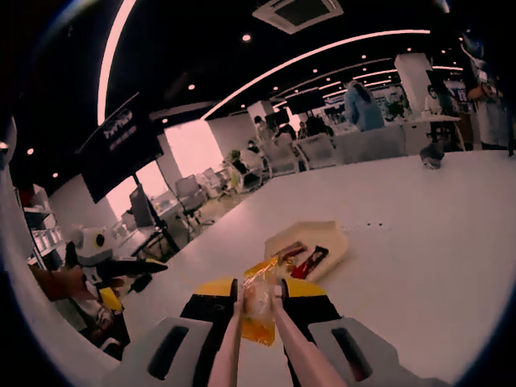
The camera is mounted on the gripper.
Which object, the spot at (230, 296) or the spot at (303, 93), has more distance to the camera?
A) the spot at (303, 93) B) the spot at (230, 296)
A
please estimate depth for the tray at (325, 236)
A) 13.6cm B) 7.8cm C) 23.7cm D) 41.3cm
D
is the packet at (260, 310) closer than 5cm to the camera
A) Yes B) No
B
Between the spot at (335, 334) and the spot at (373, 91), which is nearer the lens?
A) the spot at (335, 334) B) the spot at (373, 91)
A
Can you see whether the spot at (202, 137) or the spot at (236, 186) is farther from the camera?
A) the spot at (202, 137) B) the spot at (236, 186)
A
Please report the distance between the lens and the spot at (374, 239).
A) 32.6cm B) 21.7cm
A
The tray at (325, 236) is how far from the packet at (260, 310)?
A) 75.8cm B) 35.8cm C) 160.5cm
B
